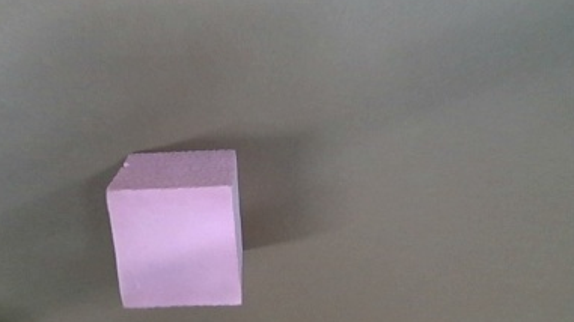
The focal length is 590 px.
(1) Tell me how wide the pink block is. I need it in cm.
Solution: About 6cm
(2) Find the distance between the pink block and the camera. I need it in cm.
Solution: About 27cm
